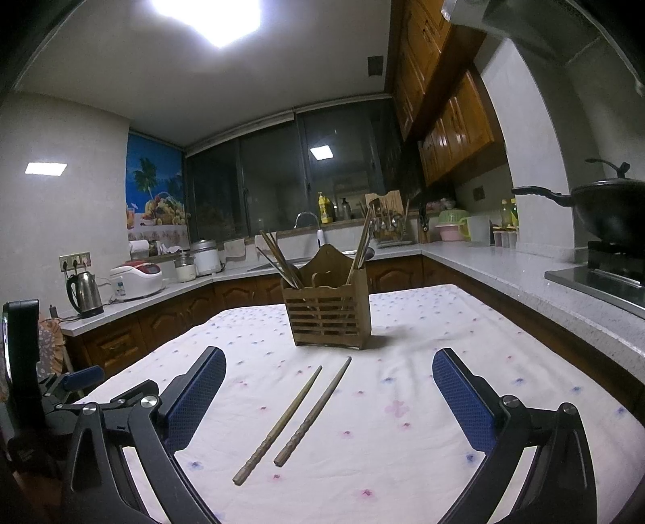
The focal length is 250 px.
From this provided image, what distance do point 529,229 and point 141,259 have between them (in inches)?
92.46

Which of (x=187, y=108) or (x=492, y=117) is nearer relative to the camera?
(x=492, y=117)

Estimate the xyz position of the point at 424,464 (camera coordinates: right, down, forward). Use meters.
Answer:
(0.083, 0.162, 0.156)

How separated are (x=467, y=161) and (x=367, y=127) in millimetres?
1227

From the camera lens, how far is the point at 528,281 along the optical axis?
0.418 m

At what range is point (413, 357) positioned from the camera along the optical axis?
1.149ft

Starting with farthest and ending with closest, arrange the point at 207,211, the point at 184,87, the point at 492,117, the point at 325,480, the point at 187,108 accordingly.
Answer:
the point at 207,211 > the point at 187,108 > the point at 184,87 > the point at 492,117 > the point at 325,480

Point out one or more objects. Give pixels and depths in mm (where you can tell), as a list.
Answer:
- wok (609, 210)
- slatted wooden utensil holder (327, 313): 432 mm
- flowered tablecloth (403, 443): 189 mm

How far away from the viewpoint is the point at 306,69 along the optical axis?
4.720ft

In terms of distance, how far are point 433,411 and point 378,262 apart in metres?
1.262

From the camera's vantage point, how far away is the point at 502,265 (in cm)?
61.7

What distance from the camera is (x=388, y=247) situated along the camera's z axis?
1818 mm

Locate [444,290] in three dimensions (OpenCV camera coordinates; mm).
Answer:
(333, 40, 654)

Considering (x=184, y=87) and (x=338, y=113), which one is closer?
(x=184, y=87)

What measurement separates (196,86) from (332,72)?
43.40 inches

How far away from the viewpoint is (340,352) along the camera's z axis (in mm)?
418

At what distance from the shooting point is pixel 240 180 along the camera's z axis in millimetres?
2247

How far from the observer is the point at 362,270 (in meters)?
0.435
